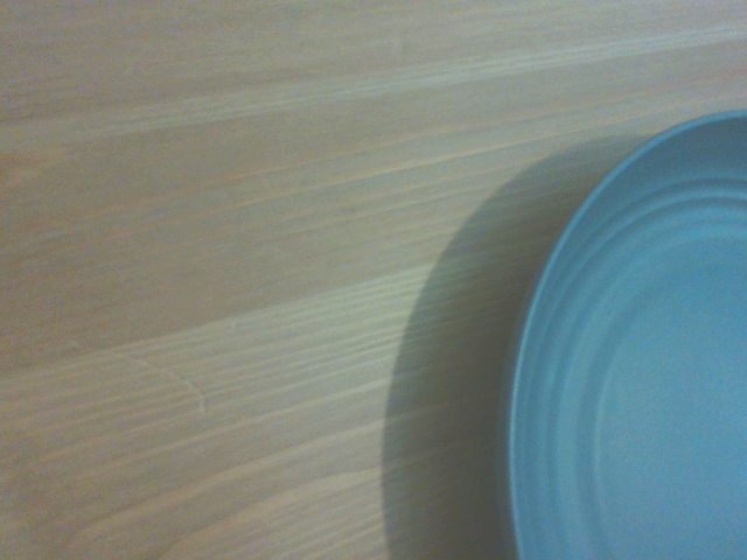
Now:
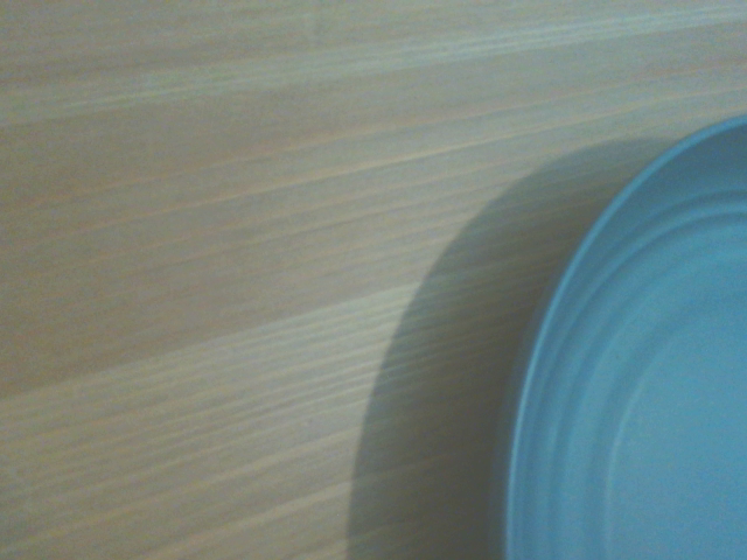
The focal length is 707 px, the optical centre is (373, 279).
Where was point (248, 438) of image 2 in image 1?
[356, 366]
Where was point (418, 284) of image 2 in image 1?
[483, 252]
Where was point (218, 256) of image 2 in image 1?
[332, 227]
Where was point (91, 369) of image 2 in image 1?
[244, 309]
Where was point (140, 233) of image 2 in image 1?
[275, 209]
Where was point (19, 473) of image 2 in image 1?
[195, 384]
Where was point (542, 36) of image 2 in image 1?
[580, 53]
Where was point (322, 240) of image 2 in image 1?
[409, 217]
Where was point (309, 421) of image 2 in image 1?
[402, 356]
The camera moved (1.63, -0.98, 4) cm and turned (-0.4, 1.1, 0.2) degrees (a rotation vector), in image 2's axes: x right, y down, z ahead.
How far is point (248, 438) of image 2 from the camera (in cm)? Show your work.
In image 1: (356, 366)
Lens distortion: small
Without the rotation = (356, 366) rotated by (0.4, -1.1, -0.2) degrees = (343, 361)
Parallax in x = 343 - 248 = 95 px
Pixels from centre = 343 - 373 = -30 px
Depth = (focal length · move right - pixels from centre · move ahead) / parallax = (707 · 1.63 - (-30) · 4) / 95 = (1152.41 - (-120)) / 95 = 1272.41 / 95 = 13.4 cm
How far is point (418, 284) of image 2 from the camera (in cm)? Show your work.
In image 1: (483, 252)
Lens distortion: small
Without the rotation = (483, 252) rotated by (0.4, -1.1, -0.2) degrees = (469, 247)
Parallax in x = 469 - 418 = 51 px
Pixels from centre = 469 - 373 = 96 px
Depth = (focal length · move right - pixels from centre · move ahead) / parallax = (707 · 1.63 - 96 · 4) / 51 = (1152.41 - 384) / 51 = 768.41 / 51 = 15.1 cm
